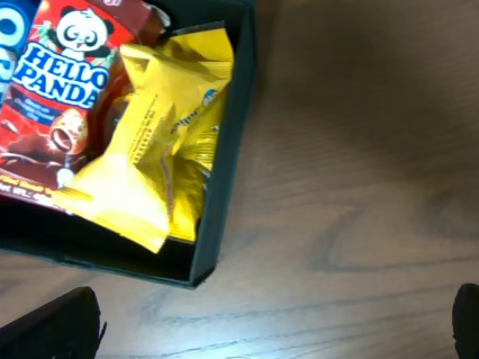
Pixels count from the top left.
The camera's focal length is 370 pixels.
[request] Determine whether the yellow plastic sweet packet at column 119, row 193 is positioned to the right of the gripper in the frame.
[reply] no
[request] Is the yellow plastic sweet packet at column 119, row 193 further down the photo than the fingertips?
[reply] no
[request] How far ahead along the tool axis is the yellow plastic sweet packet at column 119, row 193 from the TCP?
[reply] 10.5 centimetres
